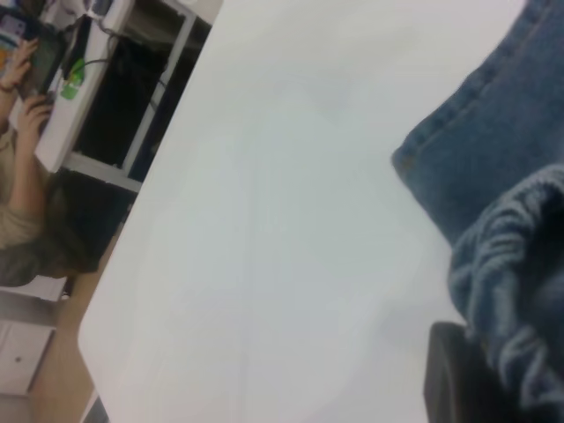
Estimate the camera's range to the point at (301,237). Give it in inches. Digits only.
16.3
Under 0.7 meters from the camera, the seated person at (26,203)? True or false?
False
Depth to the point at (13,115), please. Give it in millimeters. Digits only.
1731
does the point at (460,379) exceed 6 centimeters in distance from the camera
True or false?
True
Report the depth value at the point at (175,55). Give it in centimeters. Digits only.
138.8
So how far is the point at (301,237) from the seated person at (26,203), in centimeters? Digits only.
132.2
